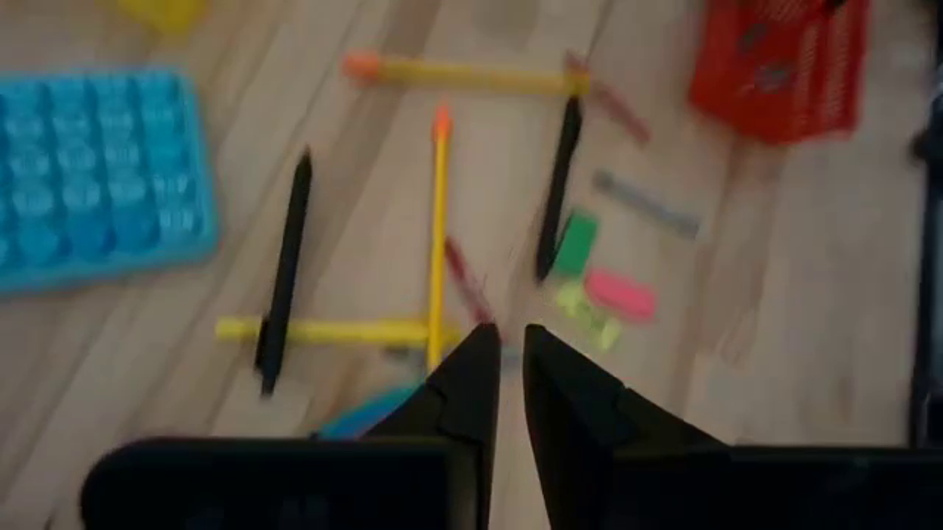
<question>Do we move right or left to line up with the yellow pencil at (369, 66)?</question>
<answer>Left.</answer>
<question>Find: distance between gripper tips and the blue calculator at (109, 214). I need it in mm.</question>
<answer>237 millimeters.</answer>
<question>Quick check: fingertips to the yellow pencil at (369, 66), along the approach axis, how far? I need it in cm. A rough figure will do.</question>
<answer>24 centimeters.</answer>
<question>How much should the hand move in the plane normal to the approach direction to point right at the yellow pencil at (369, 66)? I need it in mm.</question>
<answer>Left: 79 millimeters, up: 74 millimeters.</answer>
